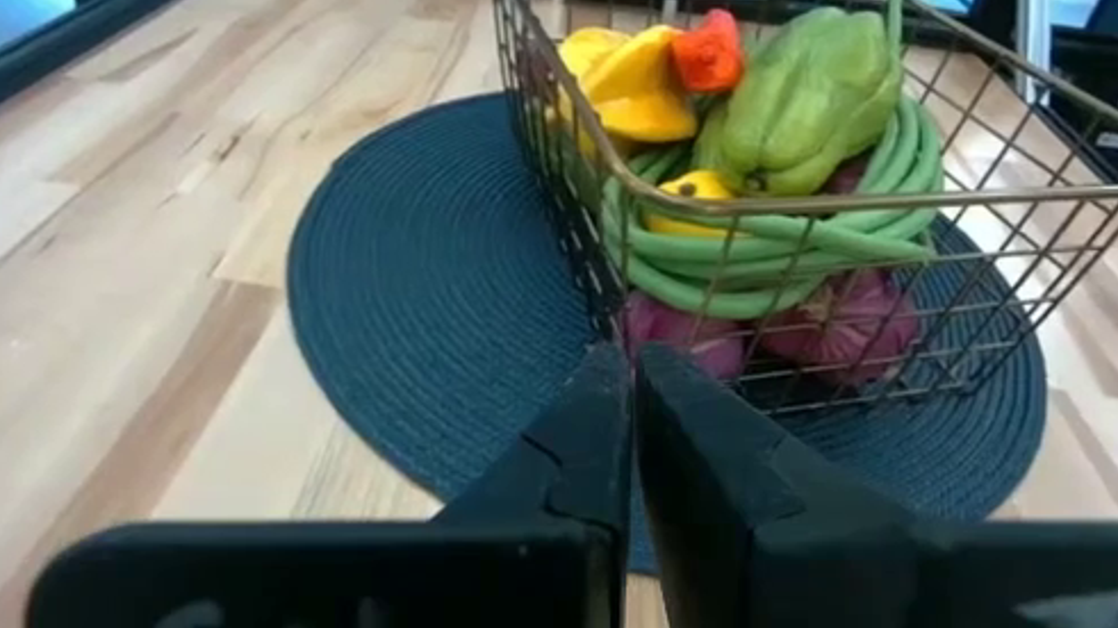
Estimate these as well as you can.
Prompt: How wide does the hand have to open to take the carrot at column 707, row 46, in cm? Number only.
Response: 3.0

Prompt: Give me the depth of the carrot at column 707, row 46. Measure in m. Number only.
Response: 0.332

